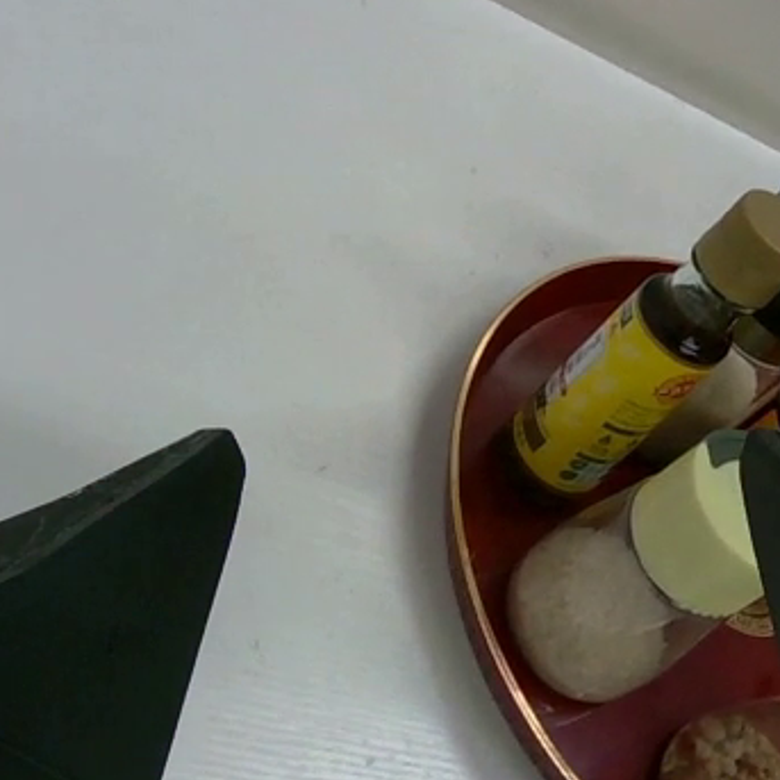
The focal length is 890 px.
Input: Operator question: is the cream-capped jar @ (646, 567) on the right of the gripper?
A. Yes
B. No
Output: A
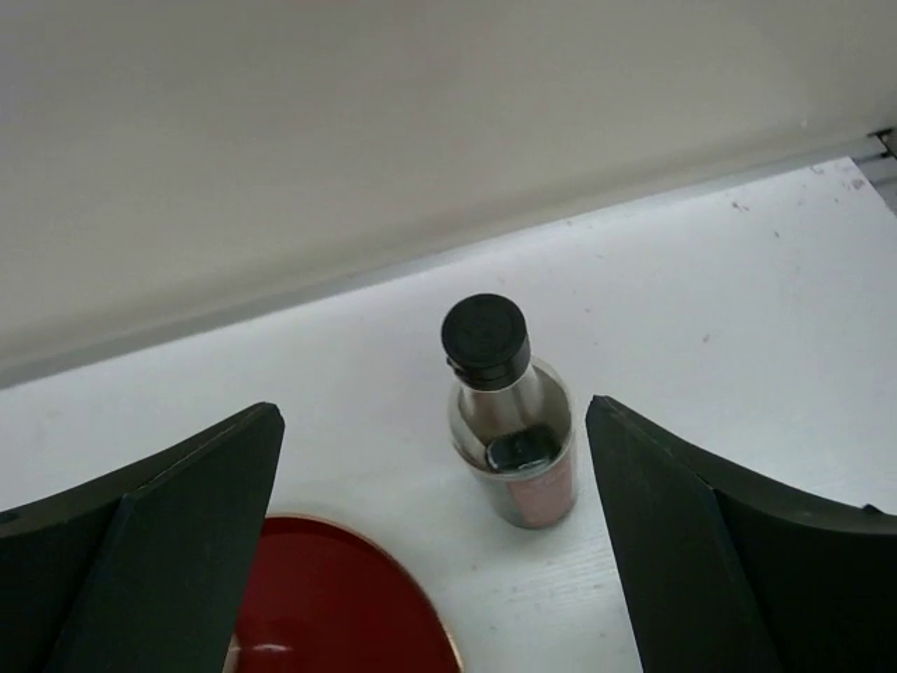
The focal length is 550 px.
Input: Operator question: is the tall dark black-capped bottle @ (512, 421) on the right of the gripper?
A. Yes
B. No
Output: A
